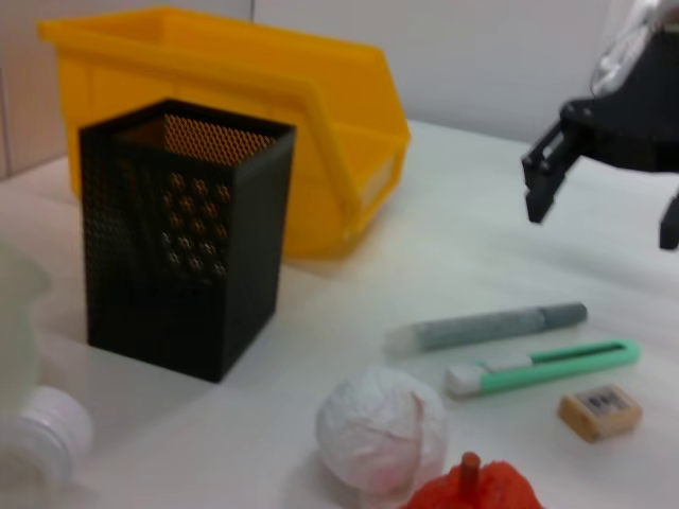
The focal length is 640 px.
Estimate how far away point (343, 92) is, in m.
0.480
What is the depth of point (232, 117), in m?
0.318
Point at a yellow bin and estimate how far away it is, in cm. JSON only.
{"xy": [128, 60], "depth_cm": 38.3}
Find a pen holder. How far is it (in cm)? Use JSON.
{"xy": [185, 180], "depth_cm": 25.9}
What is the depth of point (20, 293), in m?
0.348
